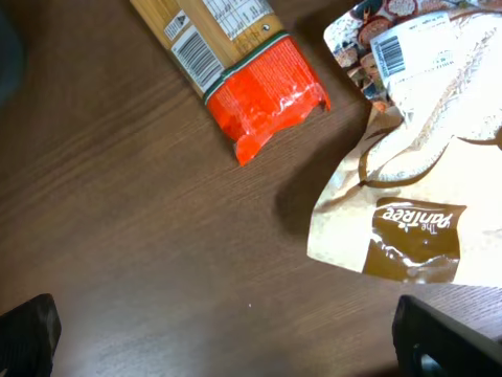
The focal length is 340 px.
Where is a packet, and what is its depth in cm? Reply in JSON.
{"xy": [226, 41], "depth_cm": 25.3}
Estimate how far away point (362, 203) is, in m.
0.254
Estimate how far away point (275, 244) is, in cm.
30.9
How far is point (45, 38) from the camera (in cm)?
31.9
